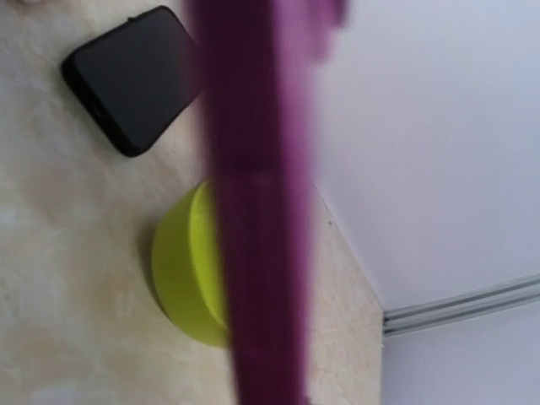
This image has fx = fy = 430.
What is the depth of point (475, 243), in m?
0.601
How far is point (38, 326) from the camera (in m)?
0.175
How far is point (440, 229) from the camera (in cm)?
60.3
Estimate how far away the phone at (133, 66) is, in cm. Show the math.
Real size ≈ 7.4 cm
Edge pixels: (108, 32), (173, 119)
Size in pixels = √((173 − 108)² + (119 − 32)²) = 109 px
Distance from the camera = focal length × real size / size in pixels = 430 × 7.4 / 109 = 29.2 cm
